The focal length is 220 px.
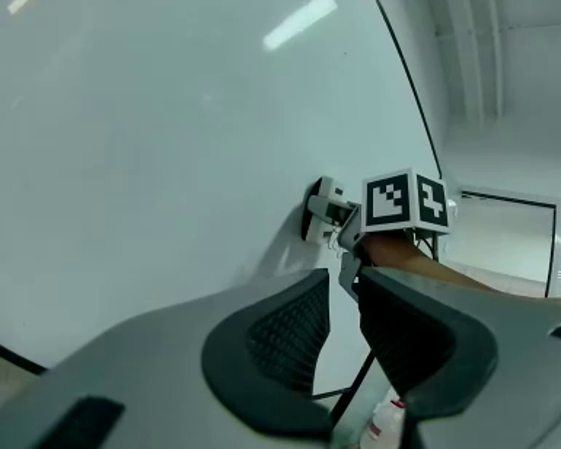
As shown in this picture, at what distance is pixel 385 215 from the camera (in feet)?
0.677

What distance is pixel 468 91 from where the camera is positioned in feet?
4.681

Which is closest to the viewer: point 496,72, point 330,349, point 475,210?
point 330,349

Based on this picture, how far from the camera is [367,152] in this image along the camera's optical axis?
16.88 inches

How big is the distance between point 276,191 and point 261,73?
17.1cm

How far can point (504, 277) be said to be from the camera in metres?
1.735

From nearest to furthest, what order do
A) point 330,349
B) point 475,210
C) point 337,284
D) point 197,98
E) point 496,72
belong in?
point 197,98
point 337,284
point 330,349
point 496,72
point 475,210

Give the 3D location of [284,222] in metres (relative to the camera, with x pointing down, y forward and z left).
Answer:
(-0.003, 0.356, -0.007)

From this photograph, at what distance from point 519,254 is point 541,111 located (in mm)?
1673

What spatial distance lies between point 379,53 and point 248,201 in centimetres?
44.3

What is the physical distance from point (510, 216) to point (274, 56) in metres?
2.783

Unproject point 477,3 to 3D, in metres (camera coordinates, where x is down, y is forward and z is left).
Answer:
(-1.794, 0.730, -1.549)

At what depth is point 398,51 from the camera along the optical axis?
399 millimetres

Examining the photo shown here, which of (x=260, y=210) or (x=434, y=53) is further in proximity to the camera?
(x=434, y=53)

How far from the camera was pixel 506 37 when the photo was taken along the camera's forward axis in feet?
2.663

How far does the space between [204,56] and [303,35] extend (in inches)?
6.61

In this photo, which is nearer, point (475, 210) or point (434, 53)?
point (434, 53)

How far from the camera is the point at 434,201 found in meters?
0.192

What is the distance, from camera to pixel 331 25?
0.923 feet

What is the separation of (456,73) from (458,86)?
0.177 meters

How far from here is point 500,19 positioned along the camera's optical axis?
72.3cm

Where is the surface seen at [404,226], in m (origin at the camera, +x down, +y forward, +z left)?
(0.006, 0.187, -0.114)

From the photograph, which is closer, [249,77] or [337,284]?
[249,77]
